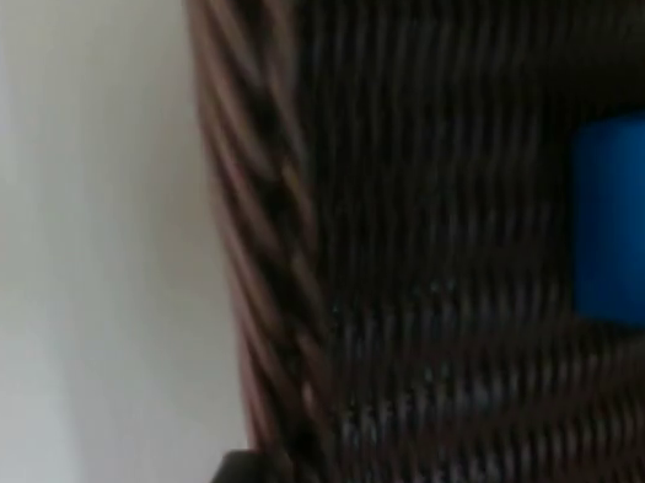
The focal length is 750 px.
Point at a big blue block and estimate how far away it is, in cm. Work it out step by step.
Pixel: (624, 221)
Endpoints: (623, 118), (623, 322)
Apparent size = 322 - 118 = 204 px
Actual size ≈ 5.1 cm
Distance from the camera = focal length * actual size / apparent size = 750 * 5.1 / 204 = 18.7 cm
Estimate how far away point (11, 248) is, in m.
0.16
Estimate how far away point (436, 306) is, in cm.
19.4
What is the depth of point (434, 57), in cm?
18.2
